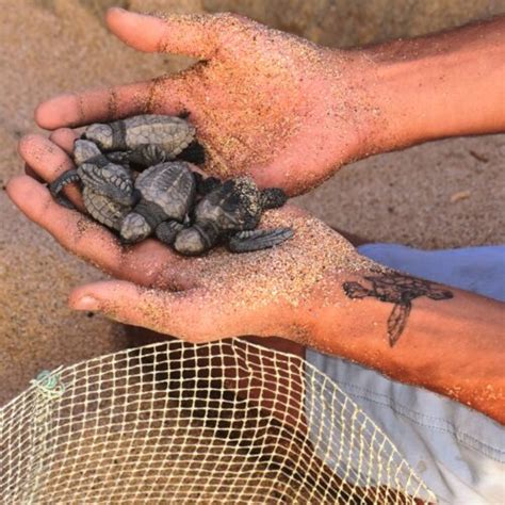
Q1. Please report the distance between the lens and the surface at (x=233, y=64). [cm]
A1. ~72.5 centimetres

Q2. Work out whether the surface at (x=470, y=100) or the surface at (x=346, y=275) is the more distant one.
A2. the surface at (x=470, y=100)

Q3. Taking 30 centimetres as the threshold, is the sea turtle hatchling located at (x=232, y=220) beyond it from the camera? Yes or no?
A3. yes

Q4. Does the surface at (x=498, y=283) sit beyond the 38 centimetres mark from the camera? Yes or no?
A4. yes

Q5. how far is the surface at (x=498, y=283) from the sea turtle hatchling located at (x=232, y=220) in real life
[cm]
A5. ~15.4 centimetres

